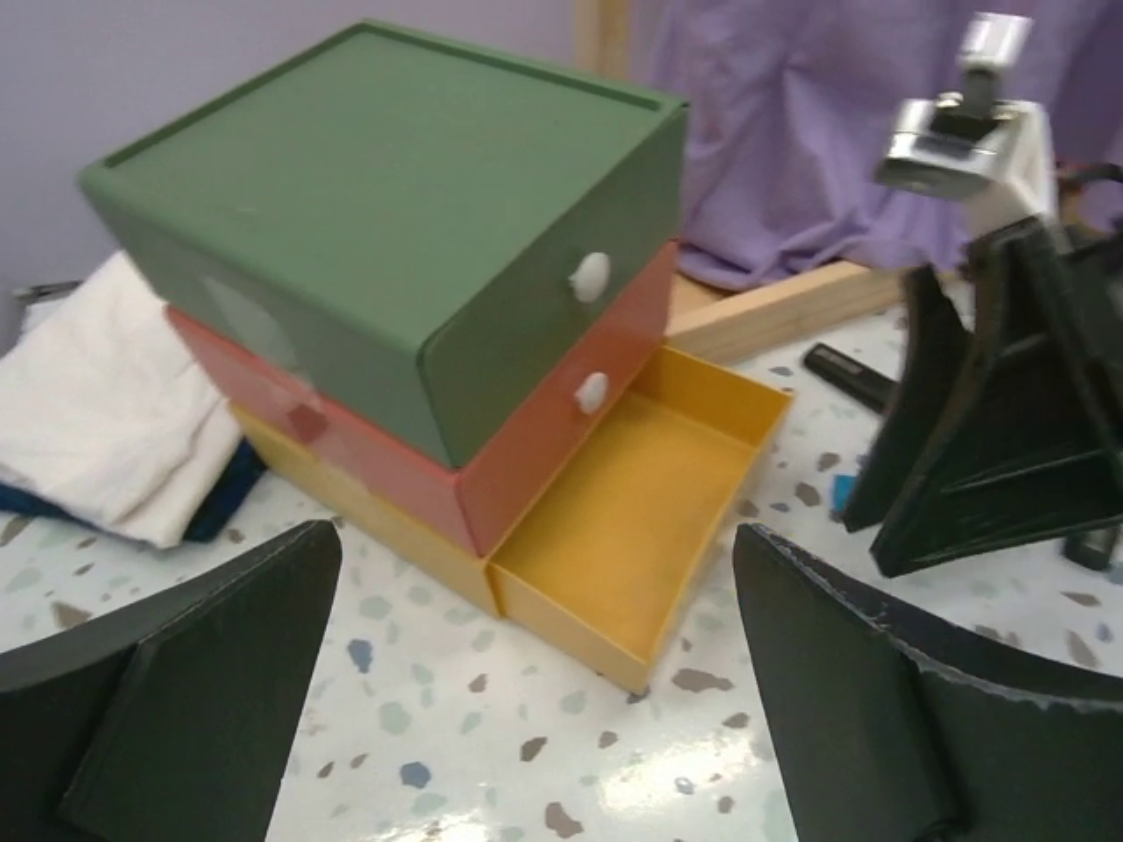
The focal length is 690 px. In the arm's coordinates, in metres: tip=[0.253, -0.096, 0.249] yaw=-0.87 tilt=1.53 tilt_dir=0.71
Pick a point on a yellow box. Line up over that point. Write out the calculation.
Yellow box: at (599, 569)
Spot straight below the gripper: (585, 788)
Gap right in the image ≈ 0.010 m
Gap up in the image ≈ 0.116 m
Image right, in the arm's axes = (cos(yaw), sin(yaw)) = (cos(-0.87), sin(-0.87)) = (0.645, -0.764)
Image up, in the arm's axes = (-sin(yaw), cos(yaw)) = (0.764, 0.645)
Move = gap right * image right + gap up * image up = 0.010 * (0.645, -0.764) + 0.116 * (0.764, 0.645) = (0.095, 0.067) m
Target = tip + move = (0.253, -0.096) + (0.095, 0.067) = (0.348, -0.029) m
Length of the move = sqrt(0.095^2 + 0.067^2) = 0.116 m
Lined up to begin with (within 0.02 m)? 0.116 >= 0.02, so no
